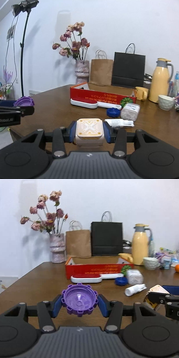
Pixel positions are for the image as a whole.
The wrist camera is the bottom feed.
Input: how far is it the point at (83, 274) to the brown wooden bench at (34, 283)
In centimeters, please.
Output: 22.9 cm or so.
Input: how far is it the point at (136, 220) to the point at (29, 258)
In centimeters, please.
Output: 109.1 cm or so.
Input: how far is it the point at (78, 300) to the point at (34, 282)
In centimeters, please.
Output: 39.1 cm or so.
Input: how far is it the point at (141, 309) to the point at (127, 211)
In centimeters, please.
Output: 100.9 cm or so.
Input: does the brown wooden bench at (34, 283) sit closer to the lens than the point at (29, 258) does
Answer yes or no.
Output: yes
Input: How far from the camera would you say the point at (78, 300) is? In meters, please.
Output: Close to 0.150 m.
